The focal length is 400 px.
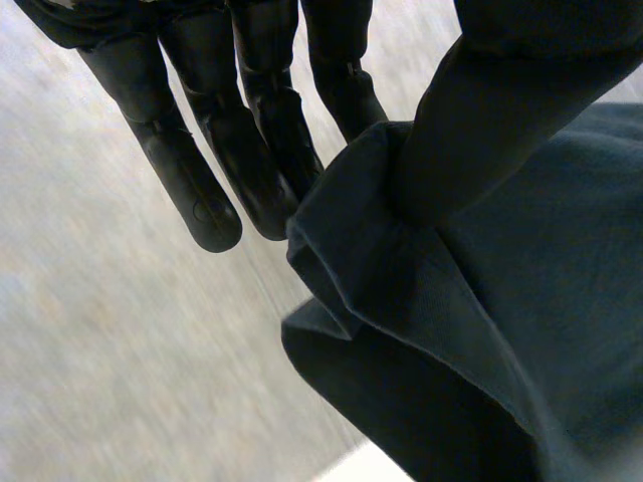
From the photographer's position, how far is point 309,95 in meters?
0.763

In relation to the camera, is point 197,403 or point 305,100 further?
point 305,100

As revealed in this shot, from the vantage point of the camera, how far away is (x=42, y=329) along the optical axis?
557mm

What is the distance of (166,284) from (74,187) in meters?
0.204

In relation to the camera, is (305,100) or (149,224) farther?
(305,100)

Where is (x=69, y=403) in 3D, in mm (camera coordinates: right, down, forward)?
(-358, 225, 553)

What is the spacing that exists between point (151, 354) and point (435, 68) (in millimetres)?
815

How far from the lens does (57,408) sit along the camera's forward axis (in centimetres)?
54.7

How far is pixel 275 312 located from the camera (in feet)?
2.201

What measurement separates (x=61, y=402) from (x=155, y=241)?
26.0cm

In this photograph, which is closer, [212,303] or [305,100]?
[212,303]

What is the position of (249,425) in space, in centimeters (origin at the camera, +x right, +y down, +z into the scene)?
(-11.6, 28.9, 62.6)

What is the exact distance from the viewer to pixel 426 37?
0.889m

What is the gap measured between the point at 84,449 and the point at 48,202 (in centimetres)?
36.2

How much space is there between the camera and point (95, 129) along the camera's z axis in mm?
626

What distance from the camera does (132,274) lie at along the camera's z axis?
608 millimetres

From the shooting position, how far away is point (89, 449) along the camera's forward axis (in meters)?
0.551

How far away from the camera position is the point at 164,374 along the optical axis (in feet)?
1.964

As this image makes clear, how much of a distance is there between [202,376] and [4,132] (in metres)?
0.473

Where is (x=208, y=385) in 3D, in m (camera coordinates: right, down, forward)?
(-0.179, 0.221, 0.617)

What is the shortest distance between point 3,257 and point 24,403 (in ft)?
0.675
